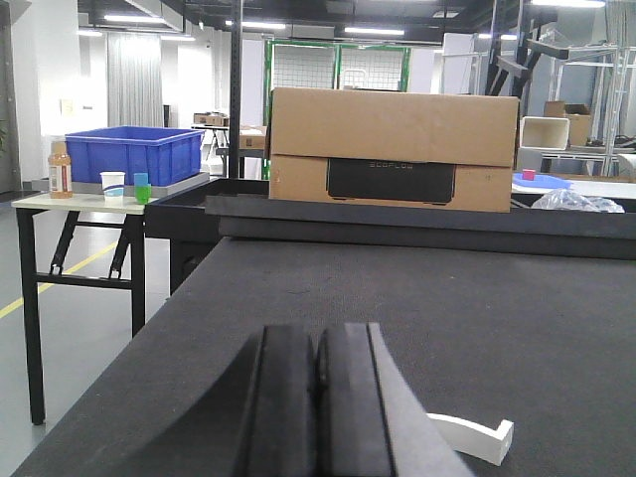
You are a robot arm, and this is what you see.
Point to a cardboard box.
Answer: (394, 150)
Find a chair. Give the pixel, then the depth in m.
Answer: not in the image
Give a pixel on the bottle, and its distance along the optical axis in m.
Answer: (62, 169), 1.395 m
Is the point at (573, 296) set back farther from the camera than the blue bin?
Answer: no
